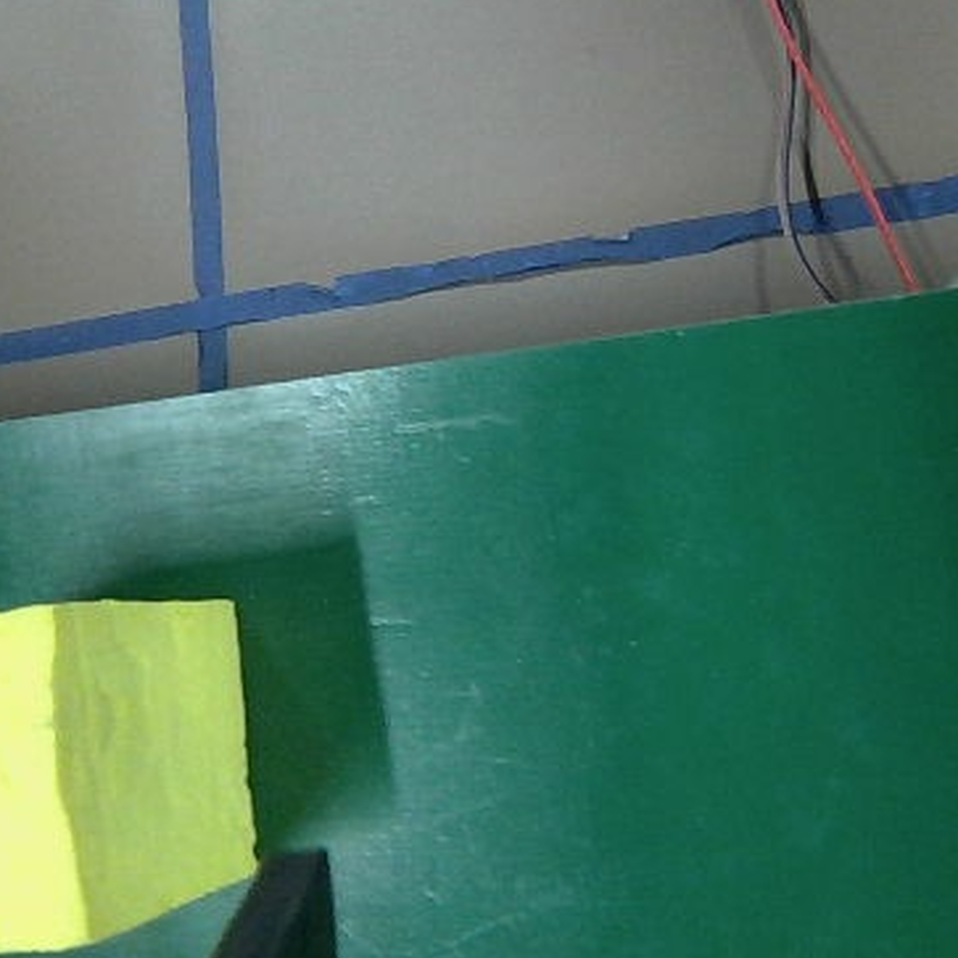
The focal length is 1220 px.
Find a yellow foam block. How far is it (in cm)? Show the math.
Pixel: (35, 787)
Edges: (20, 610), (44, 947)
Size in pixels = sqrt((44 - 20)^2 + (947 - 610)^2) = 338 px
Physical size ≈ 6.3 cm
Depth = focal length * physical size / size in pixels = 1220 * 6.3 / 338 = 22.7 cm
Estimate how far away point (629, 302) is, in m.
0.342
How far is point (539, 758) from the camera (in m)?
0.265
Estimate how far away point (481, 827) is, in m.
0.266
